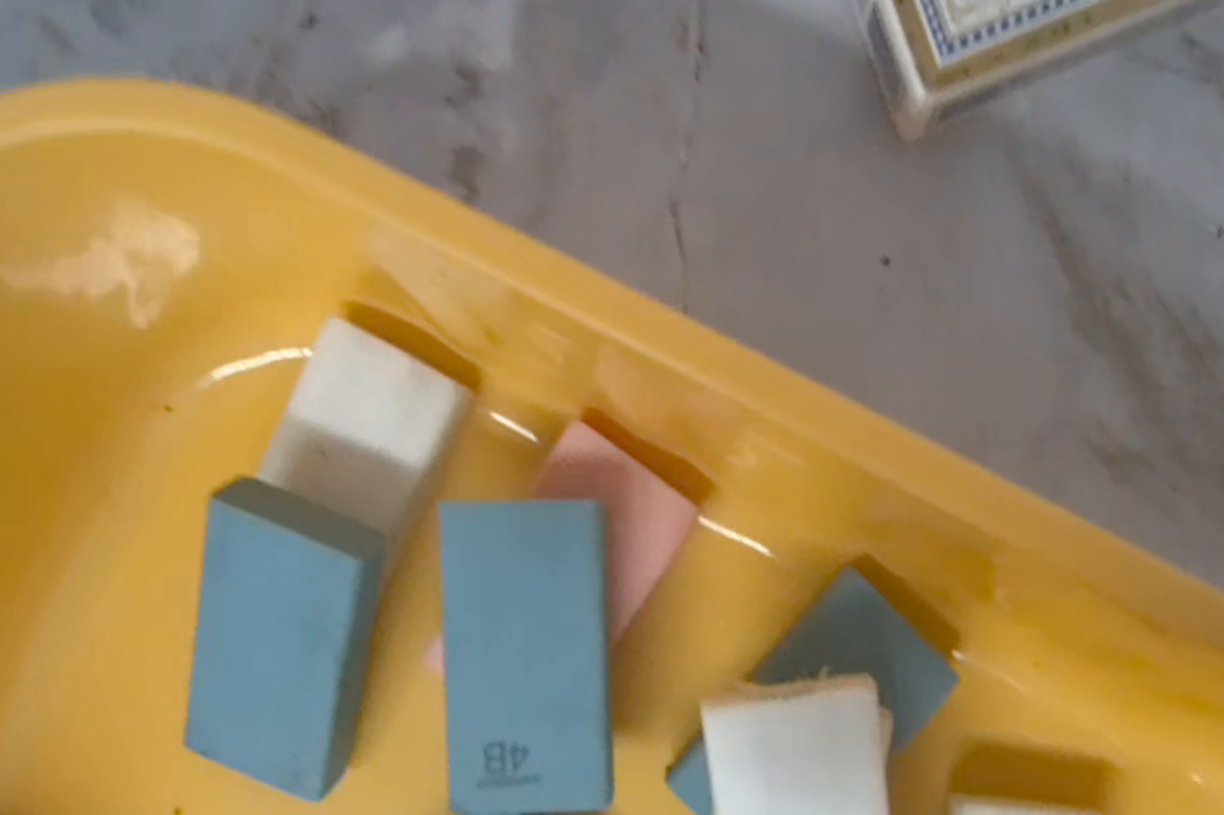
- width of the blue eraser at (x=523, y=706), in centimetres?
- About 2.4 centimetres across.
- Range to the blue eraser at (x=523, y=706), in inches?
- I'd say 6.3 inches.
